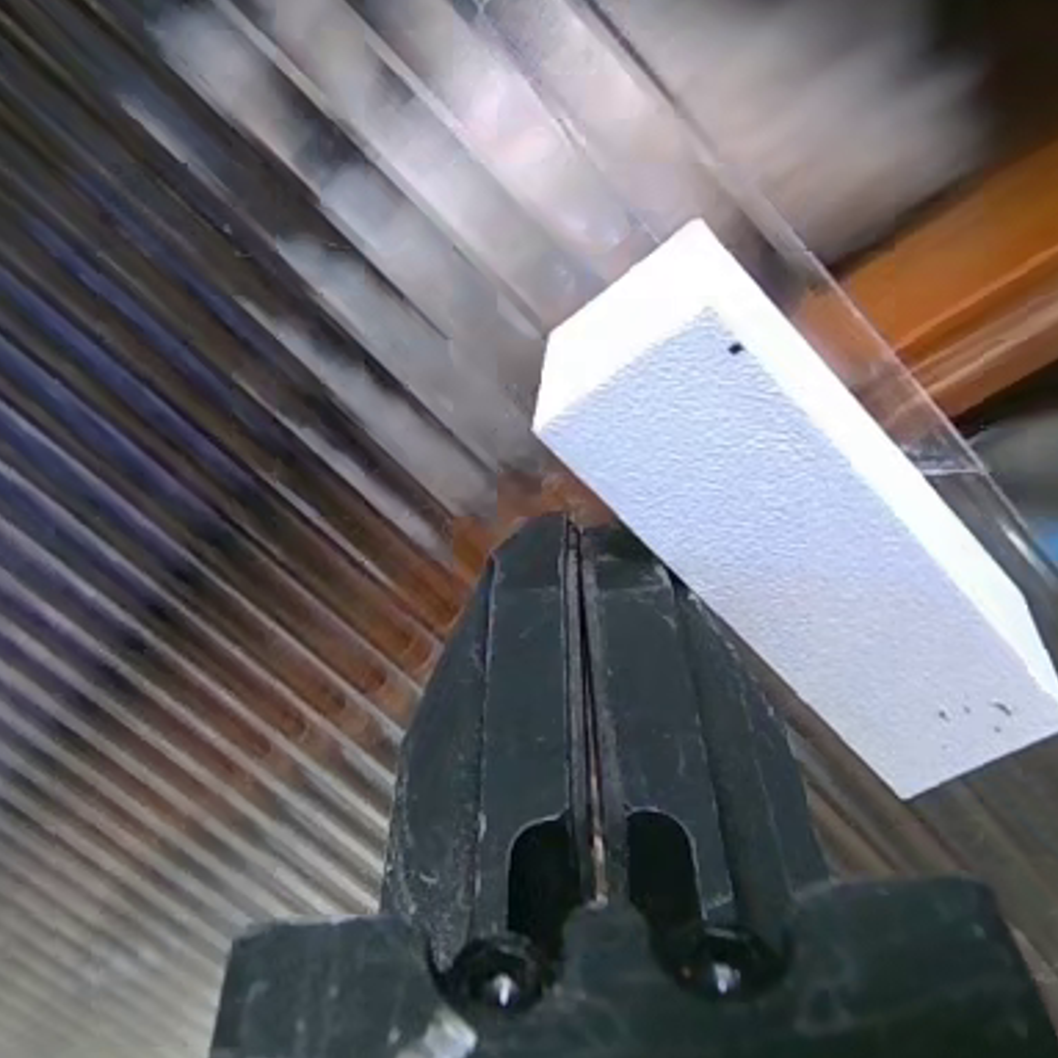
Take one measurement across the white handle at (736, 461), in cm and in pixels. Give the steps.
Real size ≈ 6.3 cm
Edges: (594, 299), (996, 758)
Size in the image = √((996 − 594)² + (758 − 299)²) = 610 px
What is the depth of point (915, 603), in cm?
10.4
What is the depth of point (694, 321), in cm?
9.2
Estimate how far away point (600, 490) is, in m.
0.100
